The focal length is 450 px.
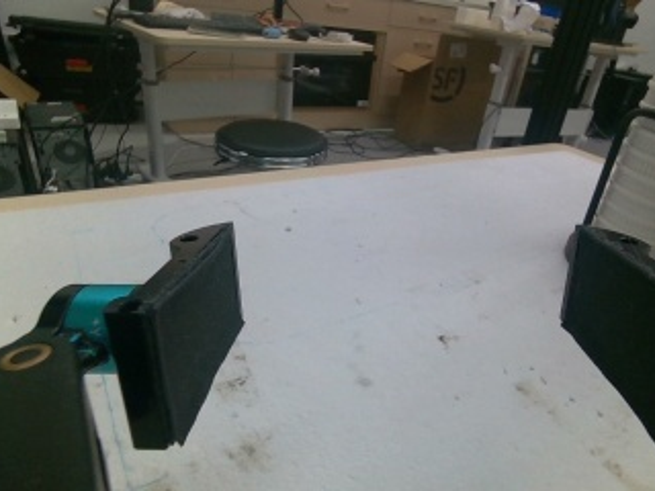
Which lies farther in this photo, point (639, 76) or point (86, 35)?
point (639, 76)

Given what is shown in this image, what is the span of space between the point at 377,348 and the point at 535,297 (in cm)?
13.3

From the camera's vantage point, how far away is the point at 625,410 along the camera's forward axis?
8.62 inches

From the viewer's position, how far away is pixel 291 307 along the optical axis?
0.27 m

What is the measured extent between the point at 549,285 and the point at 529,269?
0.077 feet

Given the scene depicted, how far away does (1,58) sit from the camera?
231.9 centimetres

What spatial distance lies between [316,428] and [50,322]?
14.4 centimetres

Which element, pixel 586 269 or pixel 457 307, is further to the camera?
pixel 457 307

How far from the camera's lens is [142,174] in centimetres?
189.0

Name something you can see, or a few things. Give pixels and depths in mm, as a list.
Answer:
- stained white table (389,266): 322 mm

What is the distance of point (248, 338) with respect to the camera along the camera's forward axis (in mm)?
247

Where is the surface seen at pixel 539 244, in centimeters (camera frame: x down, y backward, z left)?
(-0.1, -37.6, -18.6)

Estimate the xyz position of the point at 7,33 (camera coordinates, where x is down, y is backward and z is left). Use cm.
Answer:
(-104.9, -231.4, 157.7)

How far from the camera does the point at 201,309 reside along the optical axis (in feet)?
0.28

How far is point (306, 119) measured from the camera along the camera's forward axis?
8.976 feet

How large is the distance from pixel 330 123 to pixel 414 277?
2624 millimetres

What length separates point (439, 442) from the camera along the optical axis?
0.20 meters

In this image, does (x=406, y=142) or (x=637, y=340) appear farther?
(x=406, y=142)
